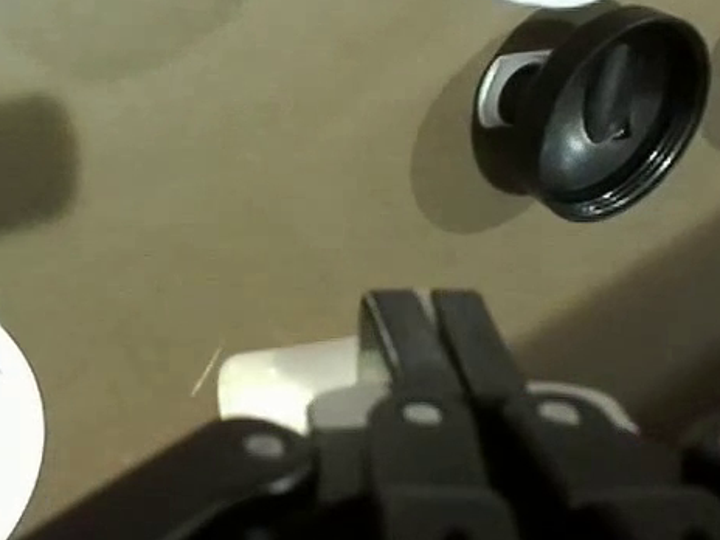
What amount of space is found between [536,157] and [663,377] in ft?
0.883

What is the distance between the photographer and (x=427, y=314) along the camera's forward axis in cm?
16.2

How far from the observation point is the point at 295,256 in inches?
19.94

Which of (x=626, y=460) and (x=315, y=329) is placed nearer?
(x=626, y=460)

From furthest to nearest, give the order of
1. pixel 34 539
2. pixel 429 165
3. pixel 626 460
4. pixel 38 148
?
pixel 429 165 > pixel 38 148 > pixel 626 460 > pixel 34 539

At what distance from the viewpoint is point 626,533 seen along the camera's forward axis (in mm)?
103

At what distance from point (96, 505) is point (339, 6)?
14.47 inches

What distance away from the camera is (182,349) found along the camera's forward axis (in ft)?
1.630

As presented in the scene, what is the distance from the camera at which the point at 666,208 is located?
63.5cm

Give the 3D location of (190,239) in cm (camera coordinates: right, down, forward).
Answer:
(-7.1, -1.3, 46.9)

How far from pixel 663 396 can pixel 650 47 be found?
28.3 cm

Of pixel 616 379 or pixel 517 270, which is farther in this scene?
pixel 616 379

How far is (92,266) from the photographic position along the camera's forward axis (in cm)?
44.8

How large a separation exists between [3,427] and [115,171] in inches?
4.33

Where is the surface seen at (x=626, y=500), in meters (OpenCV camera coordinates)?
(0.024, 0.021, 0.108)

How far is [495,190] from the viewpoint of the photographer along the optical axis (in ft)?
1.820

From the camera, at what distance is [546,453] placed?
125 mm

